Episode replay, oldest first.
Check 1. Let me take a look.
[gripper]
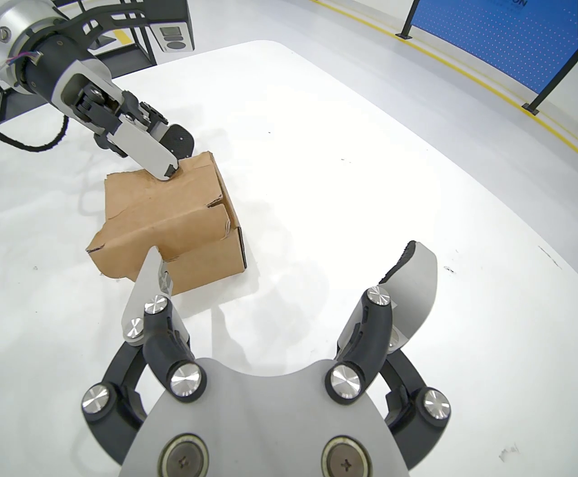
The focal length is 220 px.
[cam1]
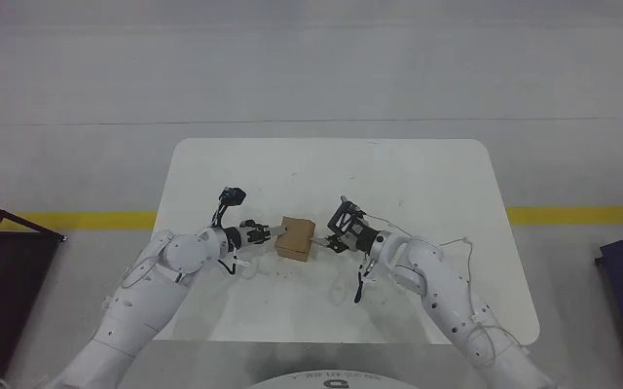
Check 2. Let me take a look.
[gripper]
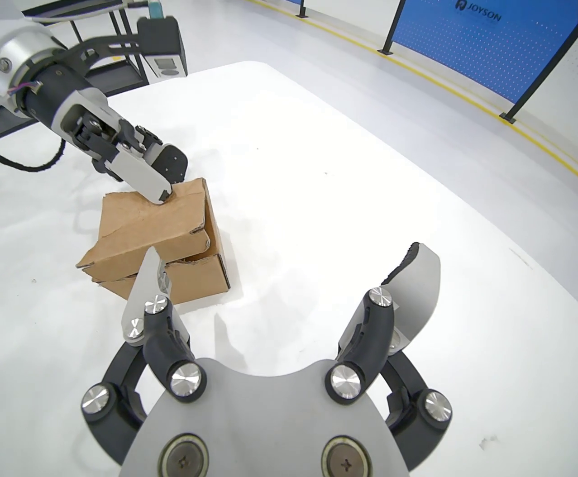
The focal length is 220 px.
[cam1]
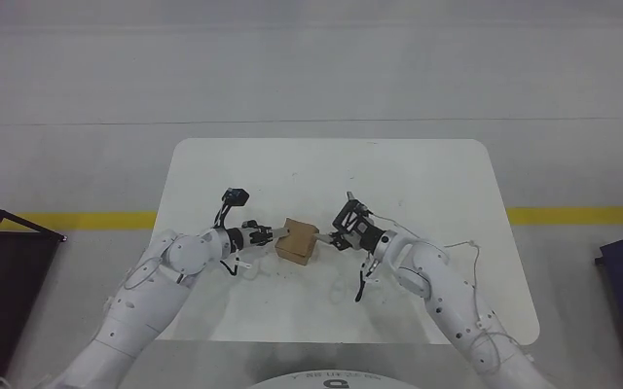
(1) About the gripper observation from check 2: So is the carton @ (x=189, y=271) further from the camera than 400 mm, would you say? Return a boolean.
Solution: False
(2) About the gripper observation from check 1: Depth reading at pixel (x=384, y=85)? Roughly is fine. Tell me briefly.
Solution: I'd say 1669 mm.
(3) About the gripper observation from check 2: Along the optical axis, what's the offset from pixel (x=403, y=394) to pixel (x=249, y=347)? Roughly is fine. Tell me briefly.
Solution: I'd say 121 mm.
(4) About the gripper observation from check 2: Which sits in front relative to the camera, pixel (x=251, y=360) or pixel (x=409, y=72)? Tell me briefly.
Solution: Pixel (x=251, y=360) is closest.
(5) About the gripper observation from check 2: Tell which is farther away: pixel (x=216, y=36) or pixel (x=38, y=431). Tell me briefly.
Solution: Probably pixel (x=216, y=36).
